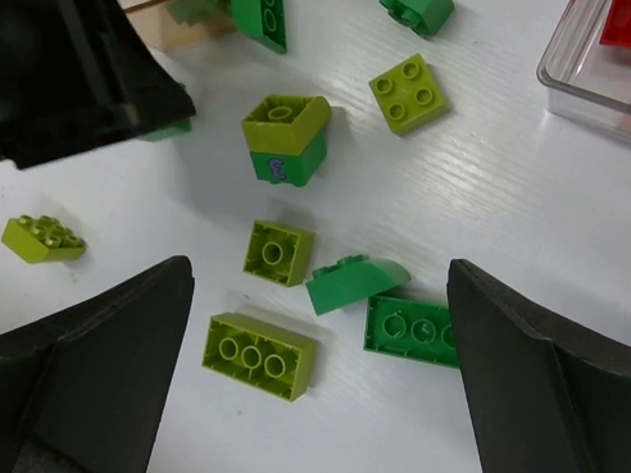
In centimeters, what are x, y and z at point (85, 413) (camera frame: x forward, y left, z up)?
(9.3, 4.1, -3.1)

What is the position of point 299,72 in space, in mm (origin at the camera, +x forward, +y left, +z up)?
(306, 10, 101)

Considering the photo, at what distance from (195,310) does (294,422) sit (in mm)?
97

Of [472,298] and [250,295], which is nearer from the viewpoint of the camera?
[472,298]

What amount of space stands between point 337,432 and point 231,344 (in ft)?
0.269

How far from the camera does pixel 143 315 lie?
117 millimetres

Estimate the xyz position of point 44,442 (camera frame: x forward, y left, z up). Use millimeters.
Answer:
(80, 41, -32)

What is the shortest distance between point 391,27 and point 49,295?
322mm

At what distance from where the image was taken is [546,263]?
251mm

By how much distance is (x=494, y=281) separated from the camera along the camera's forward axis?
12.2 cm

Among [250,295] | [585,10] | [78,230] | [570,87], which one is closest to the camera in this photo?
[570,87]

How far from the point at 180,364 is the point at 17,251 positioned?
144mm

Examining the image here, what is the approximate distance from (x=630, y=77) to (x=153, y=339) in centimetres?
24.3

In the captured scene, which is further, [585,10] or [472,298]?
[585,10]

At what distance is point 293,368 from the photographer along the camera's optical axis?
0.969ft

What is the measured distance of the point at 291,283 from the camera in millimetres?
290

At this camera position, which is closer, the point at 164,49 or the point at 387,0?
the point at 387,0

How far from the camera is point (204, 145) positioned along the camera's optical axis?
0.336 meters

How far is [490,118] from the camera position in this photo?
260 mm

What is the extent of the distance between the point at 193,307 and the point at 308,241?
3.96 inches

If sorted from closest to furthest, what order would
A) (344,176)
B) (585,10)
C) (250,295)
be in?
(585,10) < (344,176) < (250,295)

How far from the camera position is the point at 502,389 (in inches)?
3.96

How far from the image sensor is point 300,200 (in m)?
0.308
